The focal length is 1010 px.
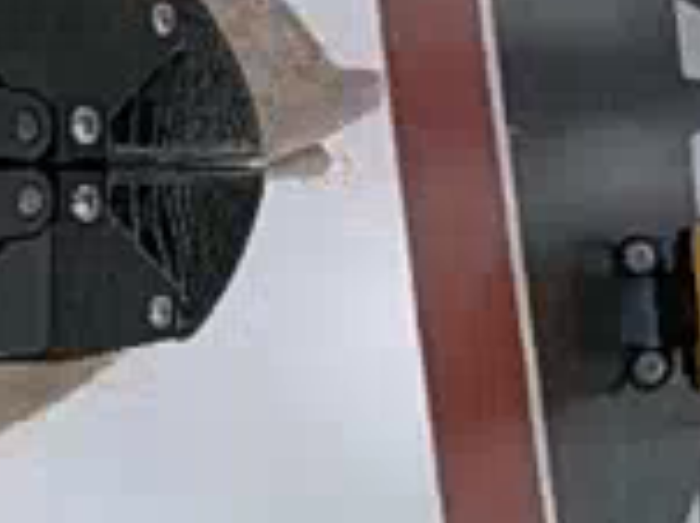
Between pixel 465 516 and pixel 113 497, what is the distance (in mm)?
2644

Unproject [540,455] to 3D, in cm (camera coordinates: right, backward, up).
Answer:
(64.2, -342.0, -65.7)

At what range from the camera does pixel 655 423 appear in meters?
4.818

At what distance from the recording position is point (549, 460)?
347.8cm

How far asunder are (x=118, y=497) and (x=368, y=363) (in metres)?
0.169

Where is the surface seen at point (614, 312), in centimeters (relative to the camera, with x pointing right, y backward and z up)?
(116.8, -440.3, -23.6)

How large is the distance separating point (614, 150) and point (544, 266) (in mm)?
1288

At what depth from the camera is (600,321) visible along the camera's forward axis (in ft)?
13.790

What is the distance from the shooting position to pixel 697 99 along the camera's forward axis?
6.824 m

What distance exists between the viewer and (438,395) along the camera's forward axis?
2.782 metres

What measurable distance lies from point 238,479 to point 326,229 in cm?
12.1

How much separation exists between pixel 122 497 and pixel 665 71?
6.003 meters

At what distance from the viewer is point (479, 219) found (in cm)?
319.2

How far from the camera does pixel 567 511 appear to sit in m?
3.608

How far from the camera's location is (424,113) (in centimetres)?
288.8

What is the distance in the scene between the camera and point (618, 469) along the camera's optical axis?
4205mm

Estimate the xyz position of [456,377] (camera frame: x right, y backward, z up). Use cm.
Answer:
(31.2, -294.9, -33.1)

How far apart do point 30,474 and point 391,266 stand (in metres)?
0.235
